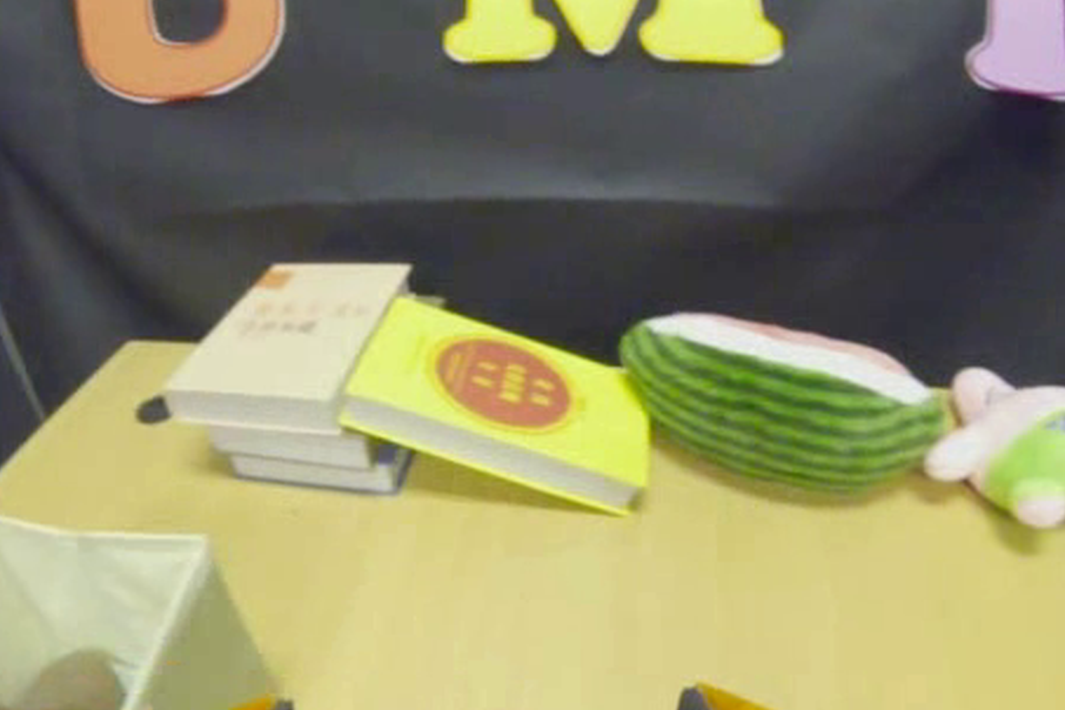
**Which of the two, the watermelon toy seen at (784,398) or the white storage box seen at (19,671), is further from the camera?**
watermelon toy

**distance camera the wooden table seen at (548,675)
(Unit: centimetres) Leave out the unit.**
51.4

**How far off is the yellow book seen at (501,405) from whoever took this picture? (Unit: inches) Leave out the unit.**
26.4

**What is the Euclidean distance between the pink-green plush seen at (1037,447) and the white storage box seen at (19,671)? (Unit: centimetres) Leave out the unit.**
84.5

